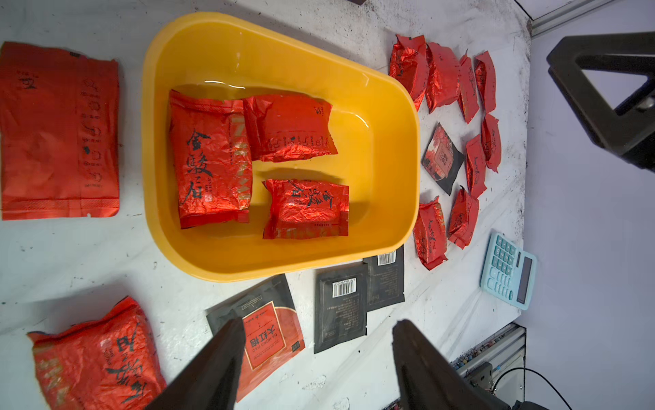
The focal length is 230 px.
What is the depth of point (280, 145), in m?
0.21
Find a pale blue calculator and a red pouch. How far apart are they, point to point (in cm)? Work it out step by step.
Pale blue calculator: at (510, 265), depth ≈ 50.4 cm
Red pouch: at (58, 87), depth ≈ 14.4 cm
Gap across the image ≈ 61.2 cm
Depth gap = 50.4 − 14.4 = 36.0 cm
Distance = √(gap across the image² + depth gap²) = √(61.2² + 36.0²) = 71.0 cm
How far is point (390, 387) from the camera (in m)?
0.34
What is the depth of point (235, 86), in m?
0.21
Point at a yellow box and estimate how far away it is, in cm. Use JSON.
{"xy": [212, 56], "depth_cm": 17.2}
